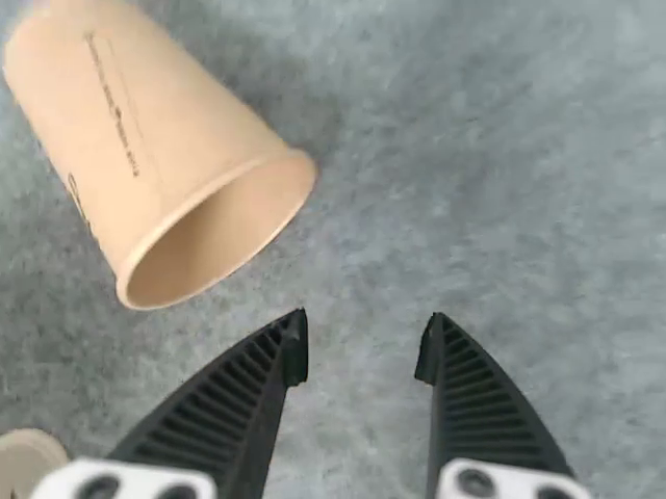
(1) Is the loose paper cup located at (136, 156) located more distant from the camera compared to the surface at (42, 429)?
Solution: No
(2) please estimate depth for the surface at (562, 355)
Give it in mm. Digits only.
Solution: 187
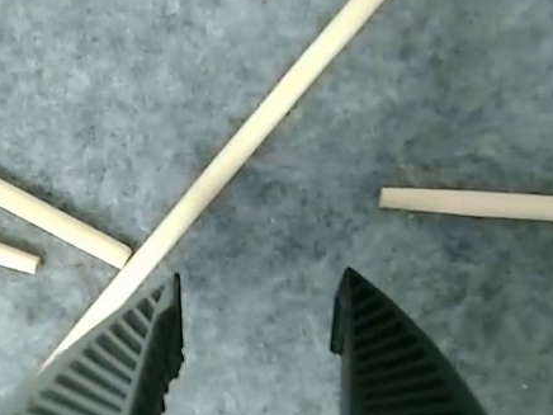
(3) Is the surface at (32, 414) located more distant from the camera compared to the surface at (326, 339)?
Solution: No
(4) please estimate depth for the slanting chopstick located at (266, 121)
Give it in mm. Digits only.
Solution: 130
